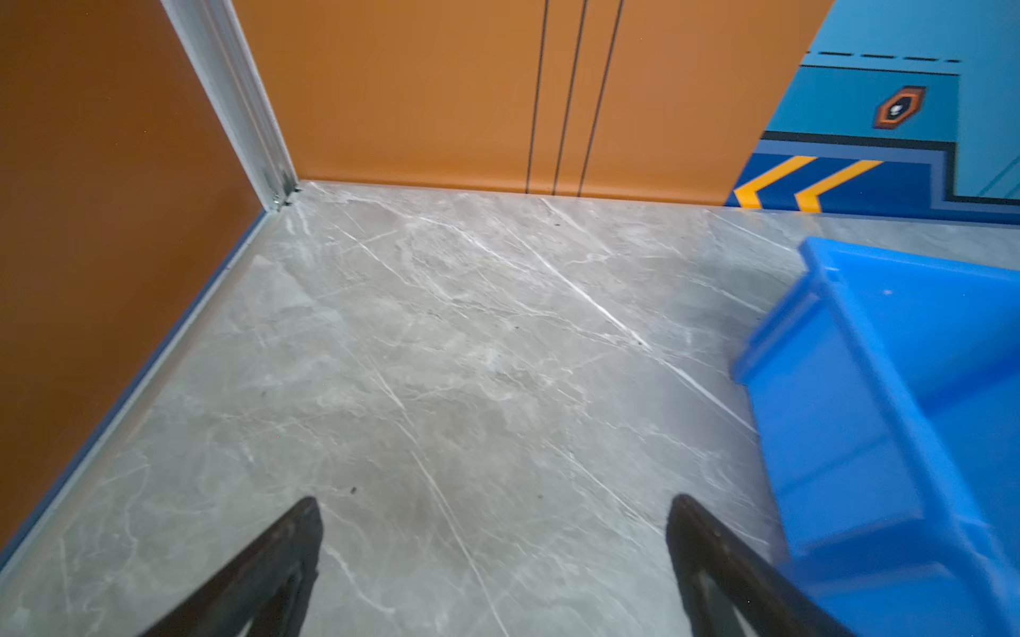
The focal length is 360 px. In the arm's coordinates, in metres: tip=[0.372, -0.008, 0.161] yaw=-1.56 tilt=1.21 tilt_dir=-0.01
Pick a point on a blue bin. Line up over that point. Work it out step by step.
Blue bin: pixel (876, 368)
Going straight down, the gripper lands at: (485, 599)
Gap right in the image ≈ 0.193 m
Gap up in the image ≈ 0.074 m
Image right, in the arm's axes = (cos(yaw), sin(yaw)) = (cos(-1.56), sin(-1.56)) = (0.011, -1.000)
Image up, in the arm's axes = (-sin(yaw), cos(yaw)) = (1.000, 0.011)
Move = gap right × image right + gap up × image up = 0.193 × (0.011, -1.000) + 0.074 × (1.000, 0.011) = (0.076, -0.192) m
New position = tip + move = (0.372, -0.008) + (0.076, -0.192) = (0.448, -0.200) m
Distance to move = √(0.076² + (-0.192)²) = 0.206 m
Lined up before the move (within 0.02 m)? 0.206 ≥ 0.02, so no
